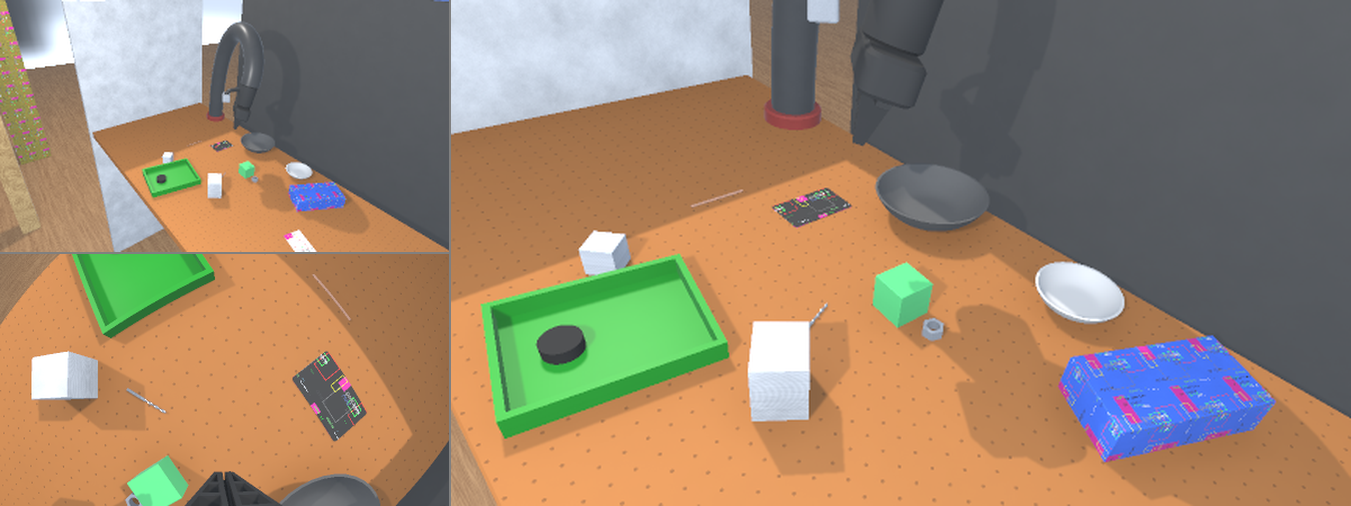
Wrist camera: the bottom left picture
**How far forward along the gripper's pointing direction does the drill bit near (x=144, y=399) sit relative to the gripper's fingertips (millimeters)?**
Something like 160 mm.

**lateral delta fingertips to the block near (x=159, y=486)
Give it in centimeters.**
4.9 cm to the left, roughly.

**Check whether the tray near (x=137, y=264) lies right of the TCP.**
no

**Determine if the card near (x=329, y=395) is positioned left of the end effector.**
no

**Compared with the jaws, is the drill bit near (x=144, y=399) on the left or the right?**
From what I can see, left.

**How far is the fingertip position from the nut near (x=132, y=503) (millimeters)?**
Approximately 197 mm.

